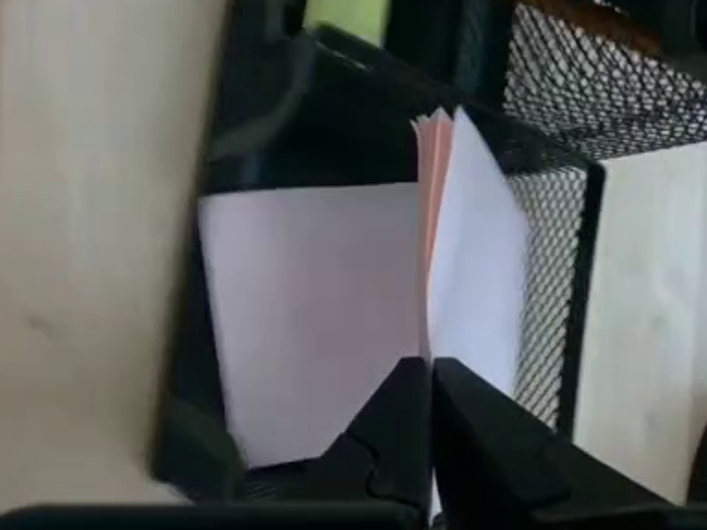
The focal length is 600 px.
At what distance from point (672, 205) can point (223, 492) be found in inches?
11.36

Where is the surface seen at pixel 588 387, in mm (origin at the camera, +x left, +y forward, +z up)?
(-112, 280, -59)

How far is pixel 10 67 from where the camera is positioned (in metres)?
0.135

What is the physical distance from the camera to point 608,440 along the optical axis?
0.291 meters

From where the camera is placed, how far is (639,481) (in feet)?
1.025

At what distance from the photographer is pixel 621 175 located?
29.5 cm

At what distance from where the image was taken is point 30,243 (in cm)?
13.8

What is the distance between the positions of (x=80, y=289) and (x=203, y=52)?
70mm

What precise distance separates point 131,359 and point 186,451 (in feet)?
0.093

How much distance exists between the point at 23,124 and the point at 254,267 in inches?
2.55

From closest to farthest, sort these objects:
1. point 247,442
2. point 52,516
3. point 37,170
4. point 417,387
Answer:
point 52,516 → point 417,387 → point 37,170 → point 247,442

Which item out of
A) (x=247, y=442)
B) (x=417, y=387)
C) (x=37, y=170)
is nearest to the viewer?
(x=417, y=387)

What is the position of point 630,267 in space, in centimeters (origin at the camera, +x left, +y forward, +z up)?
(-14.3, 30.2, -0.1)

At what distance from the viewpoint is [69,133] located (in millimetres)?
142

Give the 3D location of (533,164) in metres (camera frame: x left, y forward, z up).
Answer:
(-0.061, 0.201, 0.034)

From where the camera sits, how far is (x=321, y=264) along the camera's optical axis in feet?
0.570

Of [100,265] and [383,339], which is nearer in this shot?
[100,265]

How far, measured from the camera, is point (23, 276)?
0.448 ft

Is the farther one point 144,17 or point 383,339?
point 383,339

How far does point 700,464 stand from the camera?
13.53 inches

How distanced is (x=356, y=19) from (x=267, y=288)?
0.075 meters

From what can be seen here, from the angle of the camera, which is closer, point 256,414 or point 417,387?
point 417,387

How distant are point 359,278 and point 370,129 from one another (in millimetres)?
44
